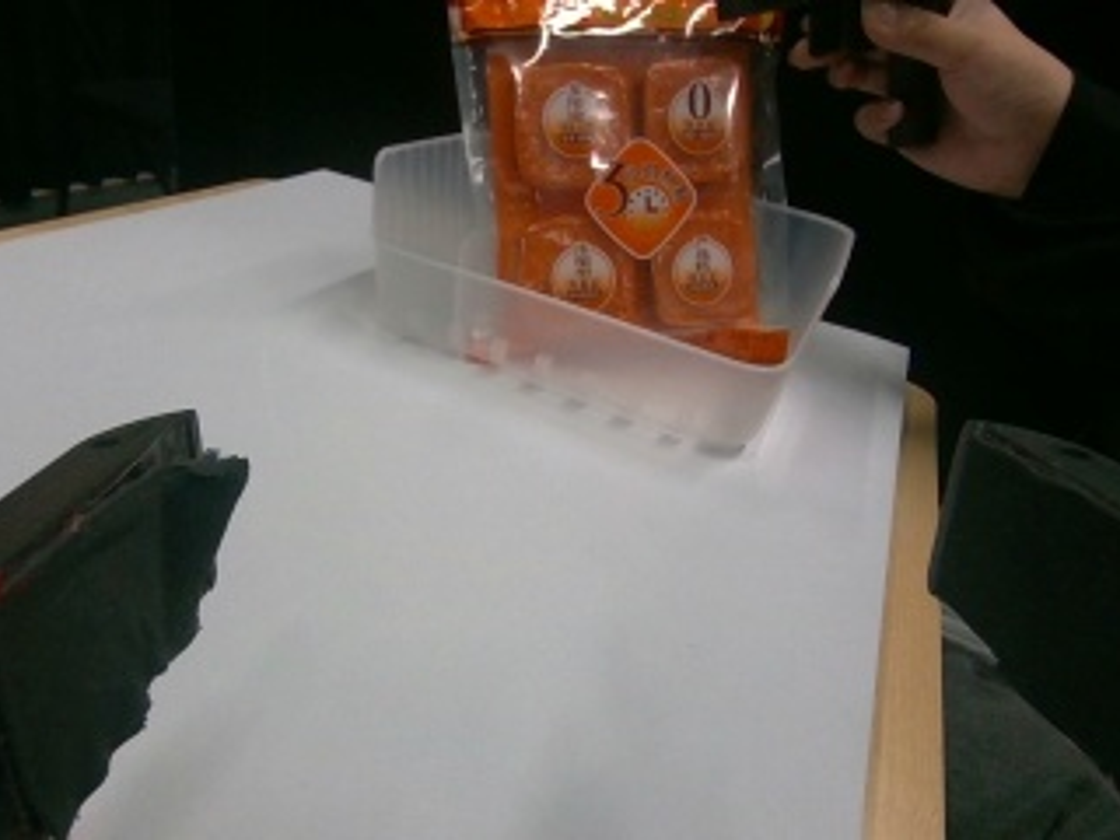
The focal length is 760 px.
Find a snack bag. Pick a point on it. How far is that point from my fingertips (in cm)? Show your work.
Where the fingertips would meet: at (568, 433), depth ≈ 11.2 cm
Snack bag: at (617, 89), depth ≈ 38.1 cm
Forward = object depth - fingertip depth = 38.1 - 11.2 = 26.9 cm
Right of the fingertips ≈ 4.9 cm
Down from the fingertips ≈ -16.9 cm
Total distance = sqrt(forward^2 + right^2 + down^2) = sqrt(26.9^2 + 4.9^2 + (-16.9)^2) = 32.1 cm
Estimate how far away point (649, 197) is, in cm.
38.5
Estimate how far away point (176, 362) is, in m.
0.365
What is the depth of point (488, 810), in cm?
19.6
